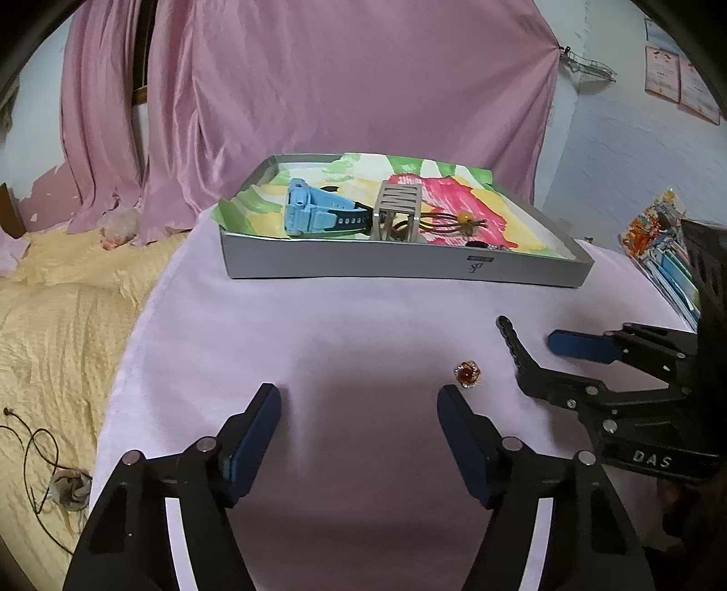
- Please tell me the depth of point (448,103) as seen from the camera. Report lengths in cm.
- Roughly 76.2 cm.
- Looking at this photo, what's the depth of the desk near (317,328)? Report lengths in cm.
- Roughly 16.1 cm from the viewpoint.
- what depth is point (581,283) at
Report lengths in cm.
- I'd estimate 23.3 cm.
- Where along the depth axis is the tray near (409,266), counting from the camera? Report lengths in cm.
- It's 19.2 cm away.
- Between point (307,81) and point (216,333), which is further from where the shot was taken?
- Looks like point (307,81).
